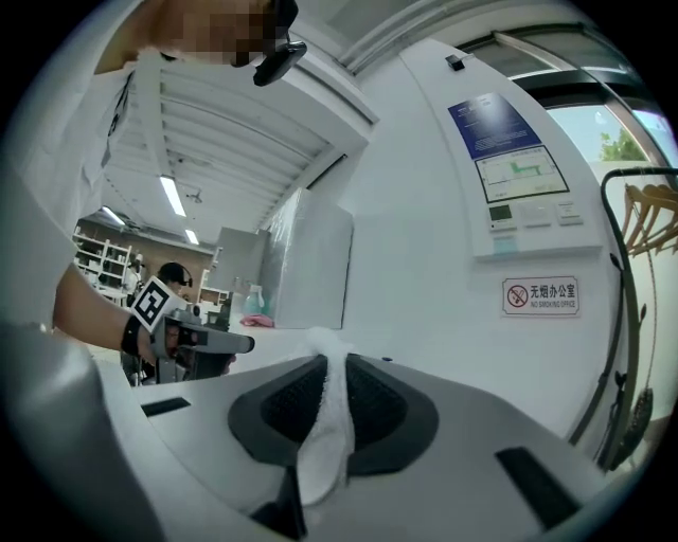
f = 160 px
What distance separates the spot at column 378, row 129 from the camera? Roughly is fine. about 97 centimetres
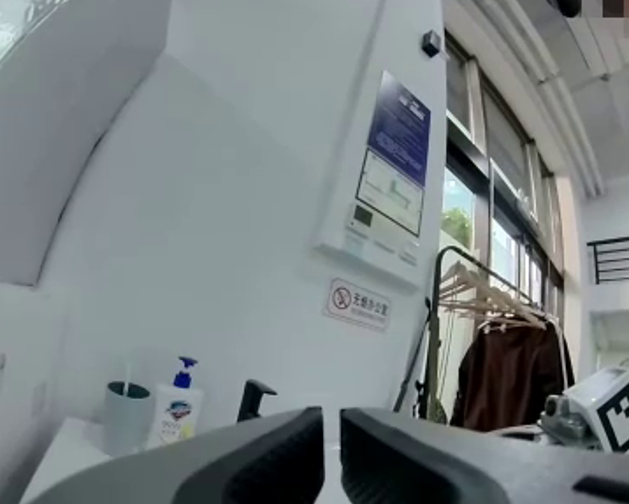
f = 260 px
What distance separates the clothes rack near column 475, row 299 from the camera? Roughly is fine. about 108 centimetres
